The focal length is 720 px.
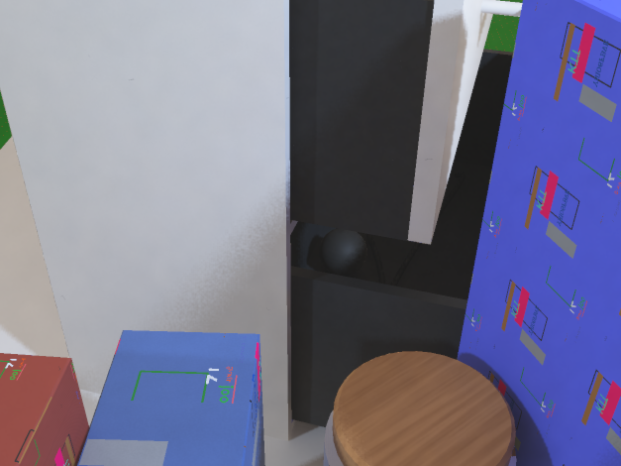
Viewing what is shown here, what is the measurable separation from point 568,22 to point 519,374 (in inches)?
6.02

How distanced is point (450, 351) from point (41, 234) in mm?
251

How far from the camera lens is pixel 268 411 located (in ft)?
1.53

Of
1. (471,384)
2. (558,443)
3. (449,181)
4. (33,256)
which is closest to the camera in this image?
(558,443)

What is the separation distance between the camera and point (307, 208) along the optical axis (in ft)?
1.25

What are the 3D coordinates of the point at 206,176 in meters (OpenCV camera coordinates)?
(-0.054, -0.029, 0.374)

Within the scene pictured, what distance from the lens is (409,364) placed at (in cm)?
33.3

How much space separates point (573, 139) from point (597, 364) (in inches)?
3.28

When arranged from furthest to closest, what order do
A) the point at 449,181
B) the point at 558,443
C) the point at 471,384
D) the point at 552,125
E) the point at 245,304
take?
the point at 449,181, the point at 245,304, the point at 471,384, the point at 558,443, the point at 552,125

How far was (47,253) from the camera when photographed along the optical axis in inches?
17.42

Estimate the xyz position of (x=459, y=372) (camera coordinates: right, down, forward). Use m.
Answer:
(0.068, 0.064, 0.330)

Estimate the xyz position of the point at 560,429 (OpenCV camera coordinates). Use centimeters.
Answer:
(10.3, 8.1, 29.8)

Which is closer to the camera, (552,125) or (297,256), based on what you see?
(552,125)

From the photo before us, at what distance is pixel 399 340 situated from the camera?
0.42 meters

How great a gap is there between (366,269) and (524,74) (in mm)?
353

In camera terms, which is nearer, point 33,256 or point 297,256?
point 297,256

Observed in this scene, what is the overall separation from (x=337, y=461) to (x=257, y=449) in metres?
0.04

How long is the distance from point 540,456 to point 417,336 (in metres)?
0.11

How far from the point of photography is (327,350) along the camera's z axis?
438mm

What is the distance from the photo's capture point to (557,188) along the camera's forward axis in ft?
0.88

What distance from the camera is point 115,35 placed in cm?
34.2

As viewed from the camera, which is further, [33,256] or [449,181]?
[449,181]

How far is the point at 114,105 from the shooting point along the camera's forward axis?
36.5 centimetres
